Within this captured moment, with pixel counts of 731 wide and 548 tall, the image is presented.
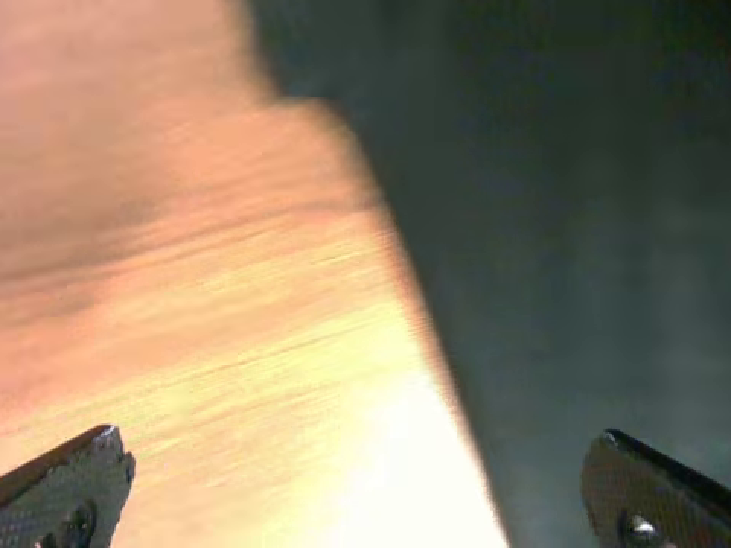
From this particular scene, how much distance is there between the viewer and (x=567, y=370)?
329 millimetres

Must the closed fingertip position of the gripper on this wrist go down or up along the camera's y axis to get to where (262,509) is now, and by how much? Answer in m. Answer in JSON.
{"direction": "down", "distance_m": 0.098}

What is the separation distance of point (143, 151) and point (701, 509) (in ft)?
1.078

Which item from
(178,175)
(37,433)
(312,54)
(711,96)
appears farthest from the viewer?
(711,96)

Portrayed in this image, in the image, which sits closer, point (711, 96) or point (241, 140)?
point (241, 140)

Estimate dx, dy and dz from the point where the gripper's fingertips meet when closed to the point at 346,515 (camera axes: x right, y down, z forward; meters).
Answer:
(-0.009, 0.105, 0.189)

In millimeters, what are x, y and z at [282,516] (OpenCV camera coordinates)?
(-47, 137, 278)

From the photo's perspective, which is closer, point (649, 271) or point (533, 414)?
point (533, 414)

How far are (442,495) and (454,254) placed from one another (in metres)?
0.151

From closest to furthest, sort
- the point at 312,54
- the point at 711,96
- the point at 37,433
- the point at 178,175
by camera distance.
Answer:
the point at 37,433
the point at 178,175
the point at 312,54
the point at 711,96

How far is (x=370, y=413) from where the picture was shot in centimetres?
30.0

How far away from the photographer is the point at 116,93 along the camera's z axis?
0.319 metres

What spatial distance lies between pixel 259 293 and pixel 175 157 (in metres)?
0.105

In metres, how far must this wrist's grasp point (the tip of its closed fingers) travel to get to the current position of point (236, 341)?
0.214

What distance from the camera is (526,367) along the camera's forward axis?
324 mm

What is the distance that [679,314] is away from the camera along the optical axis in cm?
35.4

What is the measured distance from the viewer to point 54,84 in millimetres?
313

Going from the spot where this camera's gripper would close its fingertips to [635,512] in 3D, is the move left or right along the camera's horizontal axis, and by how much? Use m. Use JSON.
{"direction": "right", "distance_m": 0.046}

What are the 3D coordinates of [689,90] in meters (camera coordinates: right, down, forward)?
(0.263, -0.149, 0.404)

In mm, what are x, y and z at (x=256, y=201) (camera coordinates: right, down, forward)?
(-70, -47, 318)

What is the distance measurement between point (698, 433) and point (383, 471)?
0.218 metres

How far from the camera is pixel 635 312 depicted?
347 mm

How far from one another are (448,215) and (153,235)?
0.631ft

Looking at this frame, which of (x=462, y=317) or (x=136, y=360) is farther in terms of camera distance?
(x=462, y=317)

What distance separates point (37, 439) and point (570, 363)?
32.4 cm

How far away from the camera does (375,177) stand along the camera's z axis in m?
0.337

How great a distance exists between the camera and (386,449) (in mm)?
297
